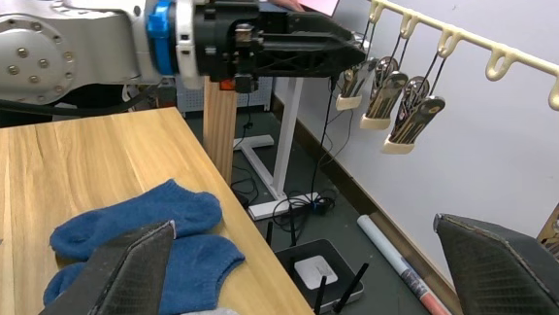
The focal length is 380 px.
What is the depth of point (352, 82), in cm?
29.5
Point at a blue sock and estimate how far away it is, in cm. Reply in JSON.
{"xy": [194, 212], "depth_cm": 45.6}
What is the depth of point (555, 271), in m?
0.07
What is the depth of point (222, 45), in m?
0.26
